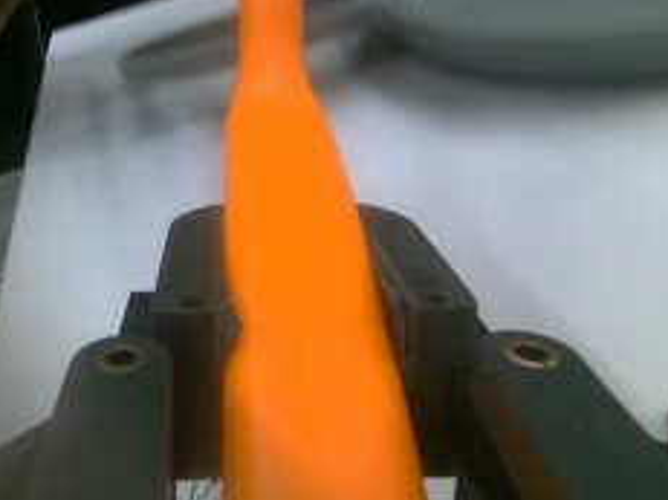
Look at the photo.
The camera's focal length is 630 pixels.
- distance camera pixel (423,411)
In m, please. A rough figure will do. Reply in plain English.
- Pixel (423,411) lies at roughly 0.08 m from the camera.
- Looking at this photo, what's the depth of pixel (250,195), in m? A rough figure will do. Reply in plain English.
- The camera is separated from pixel (250,195) by 0.09 m.
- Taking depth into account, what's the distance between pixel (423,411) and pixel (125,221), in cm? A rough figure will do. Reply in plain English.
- As the crow flies, pixel (423,411) to pixel (125,221) is 17 cm.
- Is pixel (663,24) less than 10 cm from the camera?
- no
